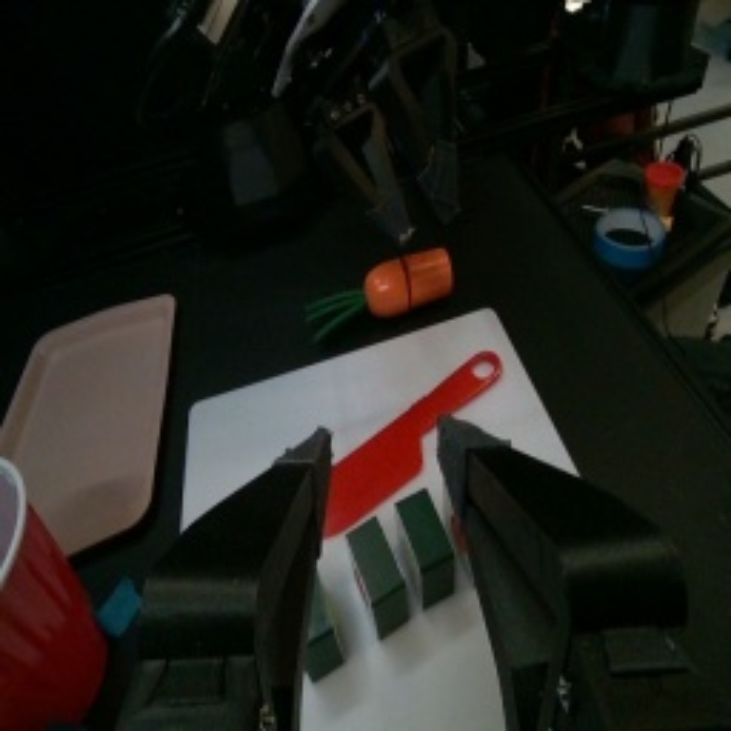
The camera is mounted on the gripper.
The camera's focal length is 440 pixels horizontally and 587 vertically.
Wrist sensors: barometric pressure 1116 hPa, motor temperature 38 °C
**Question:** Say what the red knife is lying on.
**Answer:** The red knife is lying on a white cutting board.

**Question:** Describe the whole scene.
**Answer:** A robot's gripper jaws reach over a white cutting board holding a red knife and some dark green blocks. A toy carrot lies beyond the board, with a pinkish tray and a red cup off to the left. Another dark robotic gripper is visible at the top, and a roll of blue tape sits in the background on the right.

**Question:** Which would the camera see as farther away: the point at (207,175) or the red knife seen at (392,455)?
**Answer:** point at (207,175)

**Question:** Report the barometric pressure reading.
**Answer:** 1116 hPa

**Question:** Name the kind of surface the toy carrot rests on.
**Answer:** A black tabletop.

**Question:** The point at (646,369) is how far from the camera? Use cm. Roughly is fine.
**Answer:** 33

